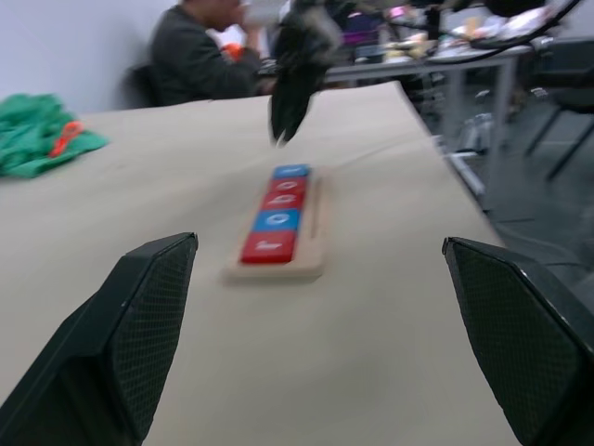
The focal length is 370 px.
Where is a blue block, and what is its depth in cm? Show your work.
Position in the image: (283, 218)
Edge pixels: (255, 221), (299, 220)
Apparent span = √((299 − 255)² + (221 − 220)²) = 44 px
Physical span ≈ 3.1 cm
Depth = focal length × physical span / apparent span = 370 × 3.1 / 44 = 26.1 cm
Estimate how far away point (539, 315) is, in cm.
6.4
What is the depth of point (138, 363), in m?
0.065
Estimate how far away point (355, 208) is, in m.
0.290
